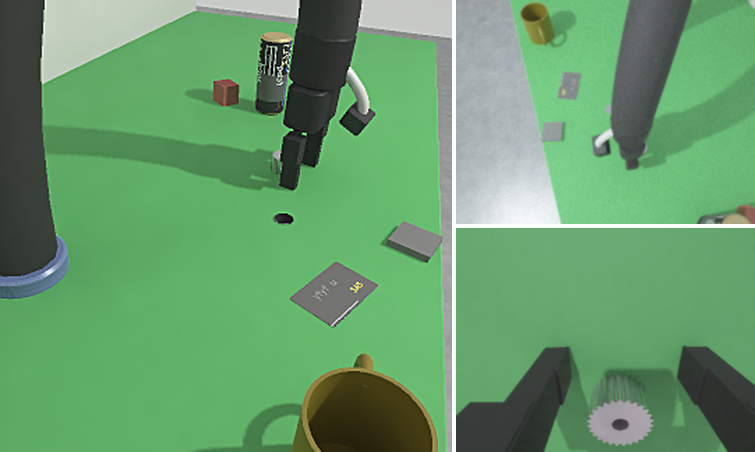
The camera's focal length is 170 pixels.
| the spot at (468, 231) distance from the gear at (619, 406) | 11.0 cm |
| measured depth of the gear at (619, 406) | 8.9 cm |
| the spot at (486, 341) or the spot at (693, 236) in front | the spot at (693, 236) |
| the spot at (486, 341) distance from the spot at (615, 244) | 9.0 cm |
